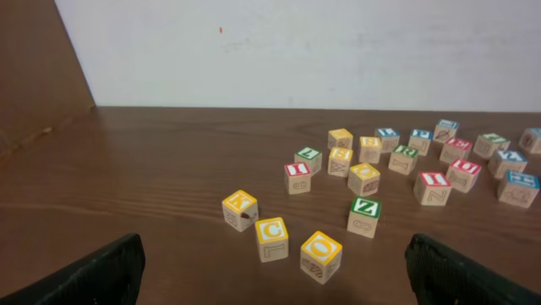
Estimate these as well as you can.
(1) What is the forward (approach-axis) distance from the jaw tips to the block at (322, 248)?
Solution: Roughly 12.1 centimetres ahead of the tips.
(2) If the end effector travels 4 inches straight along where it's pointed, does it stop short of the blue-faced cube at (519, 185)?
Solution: Yes
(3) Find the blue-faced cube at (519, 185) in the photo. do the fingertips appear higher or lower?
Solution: In the photo, the fingertips appear lower than the blue-faced cube at (519, 185).
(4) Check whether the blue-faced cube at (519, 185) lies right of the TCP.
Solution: Yes
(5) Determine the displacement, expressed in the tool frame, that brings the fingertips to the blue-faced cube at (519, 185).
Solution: Move the gripper 29.4 centimetres to the right, 10.6 centimetres down and 20.3 centimetres forward.
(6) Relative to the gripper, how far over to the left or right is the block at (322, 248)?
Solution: Probably 4.7 centimetres to the right.
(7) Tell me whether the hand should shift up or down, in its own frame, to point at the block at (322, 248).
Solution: To aim directly at the block at (322, 248), the end effector must shift, in its own frame, down.
